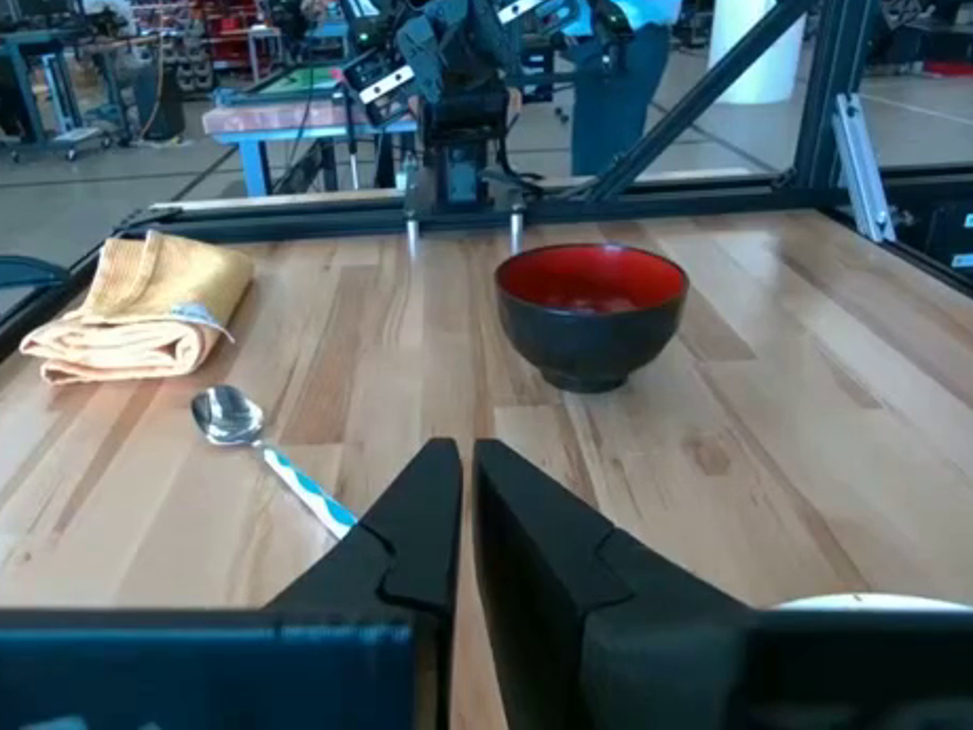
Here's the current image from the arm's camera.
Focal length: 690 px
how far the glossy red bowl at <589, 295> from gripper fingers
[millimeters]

About 376 mm

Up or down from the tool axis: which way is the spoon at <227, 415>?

Down

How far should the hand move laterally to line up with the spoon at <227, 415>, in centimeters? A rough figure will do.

12 cm to the left

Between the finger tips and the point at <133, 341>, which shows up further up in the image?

The point at <133, 341>

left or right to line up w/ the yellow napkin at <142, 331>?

Left

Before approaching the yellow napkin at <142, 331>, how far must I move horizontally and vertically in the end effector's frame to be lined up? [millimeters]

194 mm to the left / 86 mm down

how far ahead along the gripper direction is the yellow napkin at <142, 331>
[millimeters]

About 341 mm

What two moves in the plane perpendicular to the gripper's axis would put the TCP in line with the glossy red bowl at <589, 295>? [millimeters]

107 mm to the right / 65 mm down

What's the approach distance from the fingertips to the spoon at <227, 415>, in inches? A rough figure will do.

About 11 in

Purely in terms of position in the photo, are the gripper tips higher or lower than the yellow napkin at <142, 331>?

Lower

